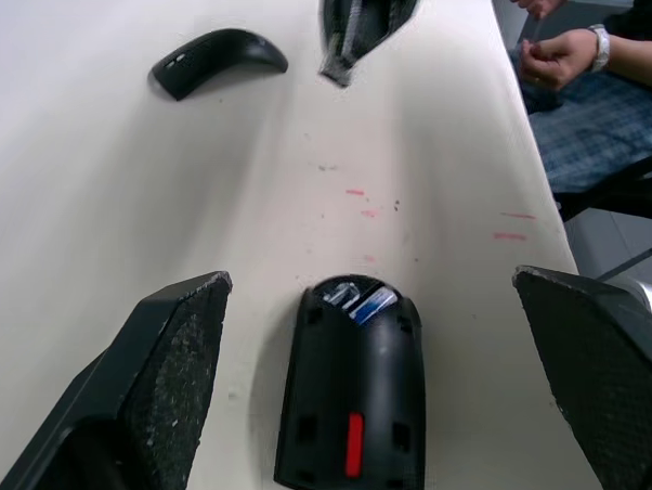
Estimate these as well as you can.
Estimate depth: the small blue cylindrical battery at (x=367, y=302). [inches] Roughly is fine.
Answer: 8
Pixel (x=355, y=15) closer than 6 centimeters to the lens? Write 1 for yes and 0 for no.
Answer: 0
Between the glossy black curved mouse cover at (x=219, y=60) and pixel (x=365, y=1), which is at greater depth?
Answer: glossy black curved mouse cover at (x=219, y=60)
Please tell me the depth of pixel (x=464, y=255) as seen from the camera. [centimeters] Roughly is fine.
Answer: 25
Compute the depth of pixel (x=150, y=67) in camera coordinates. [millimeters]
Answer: 362
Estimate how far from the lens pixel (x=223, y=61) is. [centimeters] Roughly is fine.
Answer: 34
